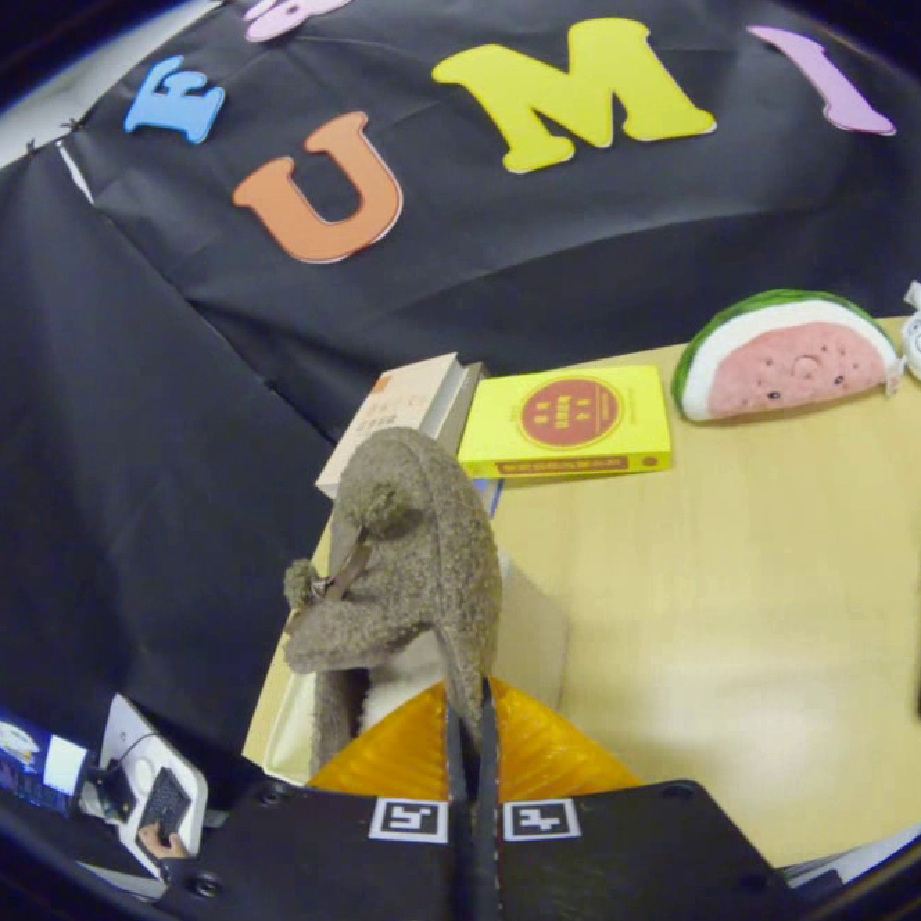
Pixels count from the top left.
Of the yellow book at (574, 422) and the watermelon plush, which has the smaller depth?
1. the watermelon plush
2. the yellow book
1.
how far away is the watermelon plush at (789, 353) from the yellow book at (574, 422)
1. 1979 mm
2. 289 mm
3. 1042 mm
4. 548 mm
2.
